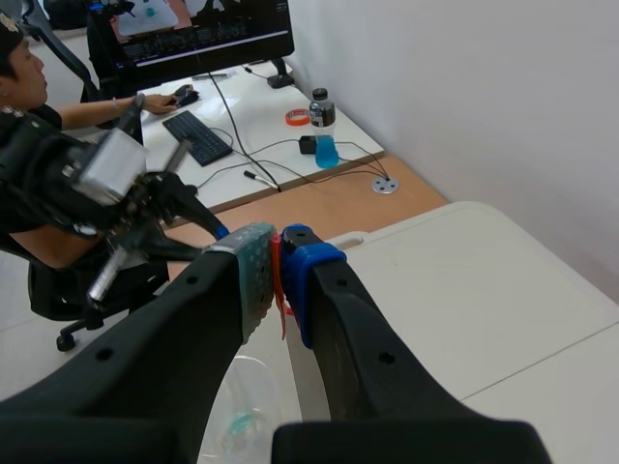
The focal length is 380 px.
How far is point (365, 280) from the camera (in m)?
0.53
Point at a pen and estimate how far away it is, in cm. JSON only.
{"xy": [252, 176], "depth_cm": 110.2}
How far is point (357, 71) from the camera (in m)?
1.16
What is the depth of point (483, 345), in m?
0.44
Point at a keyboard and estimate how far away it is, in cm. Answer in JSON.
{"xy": [209, 149], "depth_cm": 122.6}
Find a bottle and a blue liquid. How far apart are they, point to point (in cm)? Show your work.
Bottle: pixel (321, 108), depth ≈ 97.9 cm
Blue liquid: pixel (327, 159), depth ≈ 110.2 cm
Difference across the image ≈ 10.9 cm
Depth difference = 110.2 − 97.9 = 12.3 cm
Distance = √(difference across the image² + depth difference²) = √(10.9² + 12.3²) = 16.4 cm
